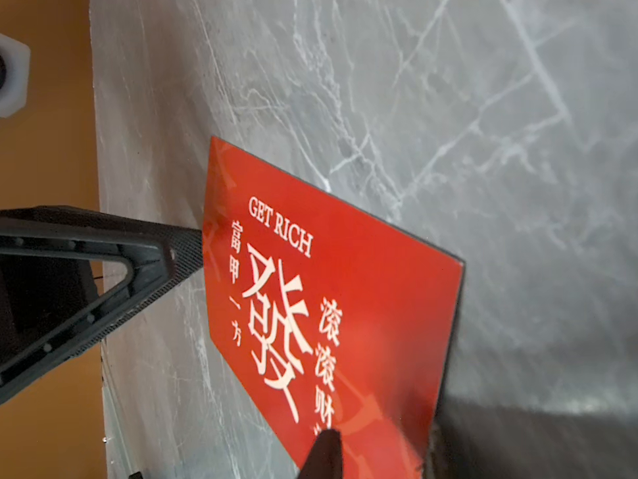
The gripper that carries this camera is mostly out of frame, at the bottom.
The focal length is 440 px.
Relative to the end effector, the red card falls on the left.
Moving straight along its axis, the tool tip reaches the level of the red card after 4cm.
